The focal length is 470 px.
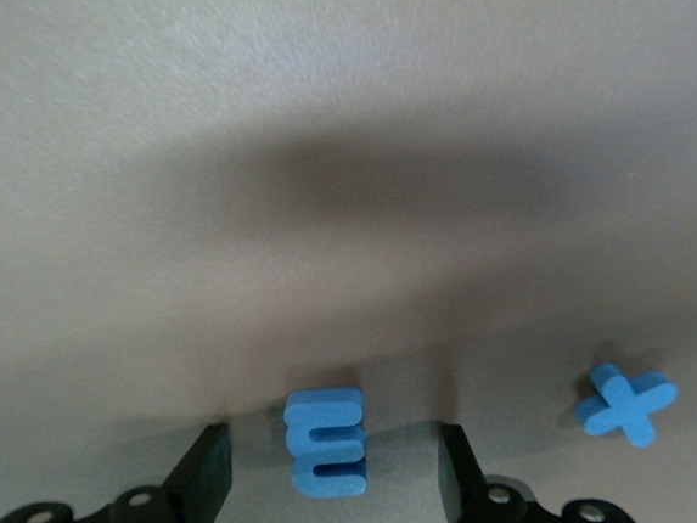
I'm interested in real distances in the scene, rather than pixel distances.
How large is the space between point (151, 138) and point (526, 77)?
100 mm

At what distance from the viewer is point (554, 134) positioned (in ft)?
0.417

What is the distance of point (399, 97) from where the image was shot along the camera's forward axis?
12.4 cm

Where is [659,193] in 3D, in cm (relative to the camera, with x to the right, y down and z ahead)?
(9.0, -1.9, 13.2)

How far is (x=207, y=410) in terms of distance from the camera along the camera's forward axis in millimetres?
151

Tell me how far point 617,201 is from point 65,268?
16.0 cm

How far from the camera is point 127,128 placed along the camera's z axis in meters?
0.126

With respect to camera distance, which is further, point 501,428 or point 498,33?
point 501,428

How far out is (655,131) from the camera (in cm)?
12.7

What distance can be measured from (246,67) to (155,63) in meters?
0.023

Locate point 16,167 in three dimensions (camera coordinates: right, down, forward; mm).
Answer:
(-89, -25, 128)

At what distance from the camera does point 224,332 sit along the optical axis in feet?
0.471

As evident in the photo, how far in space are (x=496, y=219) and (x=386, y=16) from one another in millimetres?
62

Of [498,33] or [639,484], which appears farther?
[639,484]

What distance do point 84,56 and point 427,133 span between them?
0.090 m

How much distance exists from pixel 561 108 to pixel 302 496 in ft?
0.485

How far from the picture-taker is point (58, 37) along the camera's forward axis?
119 mm

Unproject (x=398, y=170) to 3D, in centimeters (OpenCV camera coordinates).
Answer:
(1.4, -2.5, 13.0)

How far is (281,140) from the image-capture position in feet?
0.417

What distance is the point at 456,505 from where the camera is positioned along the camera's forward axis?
12.0 centimetres

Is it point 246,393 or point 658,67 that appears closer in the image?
point 658,67
